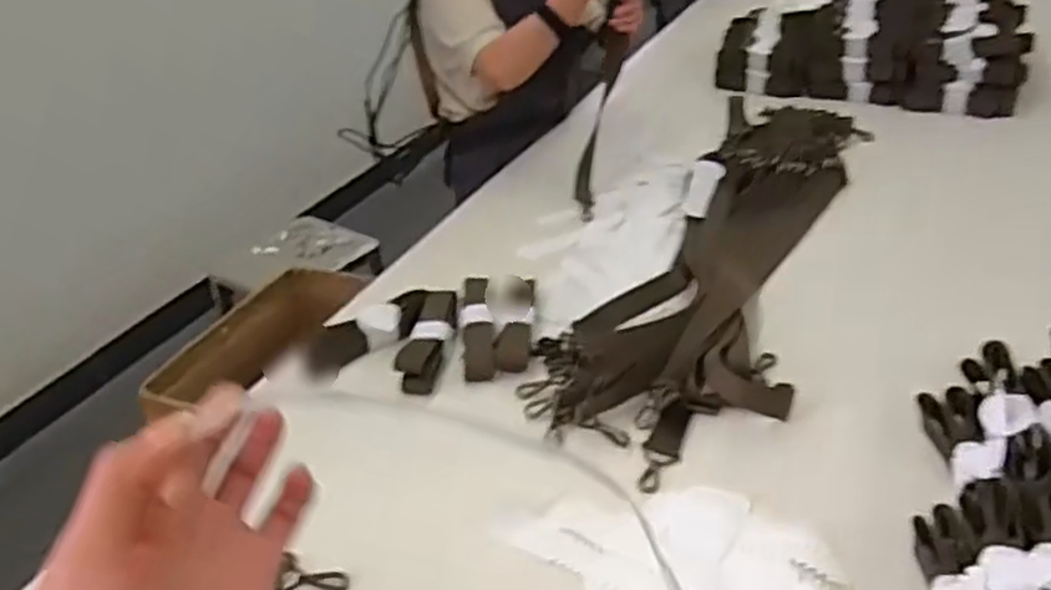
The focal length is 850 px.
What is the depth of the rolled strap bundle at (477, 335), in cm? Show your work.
Opposite edges: (473, 277), (482, 382)
True size: about 13.5 cm
Apparent size = sqrt((482 - 473)^2 + (382 - 277)^2) = 105 px
Depth = focal length * true size / apparent size = 850 * 13.5 / 105 = 109.3 cm
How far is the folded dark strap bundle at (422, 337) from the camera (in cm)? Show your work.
Opposite edges: (445, 291), (407, 394)
True size: about 13.8 cm
Apparent size = sqrt((445 - 407)^2 + (394 - 291)^2) = 110 px
Depth = focal length * true size / apparent size = 850 * 13.8 / 110 = 106.6 cm
